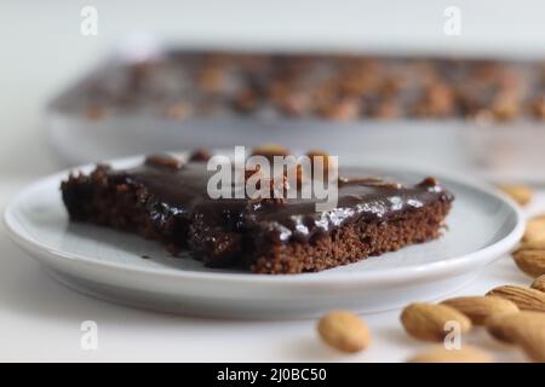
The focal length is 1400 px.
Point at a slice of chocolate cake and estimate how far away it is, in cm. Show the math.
Position in the image: (257, 221)
Endpoints: (64, 203), (439, 229)
Apparent span = sqrt((439 - 64)^2 + (229 - 203)^2) = 376 px
Real span: about 12.1 cm
Depth = focal length * real span / apparent span = 1400 * 12.1 / 376 = 45.1 cm
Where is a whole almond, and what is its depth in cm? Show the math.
Position in the image: (451, 356)
Endpoints: (408, 359), (491, 356)
Apparent span = sqrt((491 - 408)^2 + (359 - 356)^2) = 83 px
Real span: about 2.3 cm
Depth = focal length * real span / apparent span = 1400 * 2.3 / 83 = 38.8 cm
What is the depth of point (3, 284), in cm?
45.4
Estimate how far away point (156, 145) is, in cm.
60.3
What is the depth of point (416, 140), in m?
0.591
